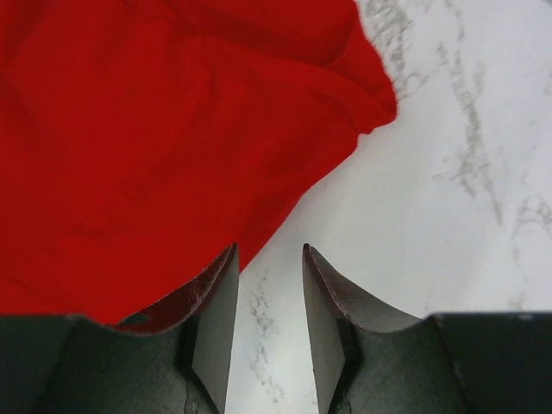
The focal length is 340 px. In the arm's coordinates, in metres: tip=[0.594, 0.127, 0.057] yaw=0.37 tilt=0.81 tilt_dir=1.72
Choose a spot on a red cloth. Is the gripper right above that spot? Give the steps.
Red cloth: at (169, 127)
Spot straight below the gripper: (256, 241)
Error right in the picture ≈ -0.044 m
Error up in the picture ≈ 0.059 m
Picture right, in the arm's axes = (cos(yaw), sin(yaw)) = (cos(0.37), sin(0.37)) = (0.932, 0.362)
Picture up, in the arm's axes = (-sin(yaw), cos(yaw)) = (-0.362, 0.932)
Move = error right × picture right + error up × picture up = -0.044 × (0.932, 0.362) + 0.059 × (-0.362, 0.932) = (-0.062, 0.039) m
Target = tip + move = (0.594, 0.127) + (-0.062, 0.039) = (0.532, 0.166) m
Distance to move = √((-0.062)² + 0.039²) = 0.073 m
Lined up (within 0.02 m)? 0.073 ≥ 0.02, so no
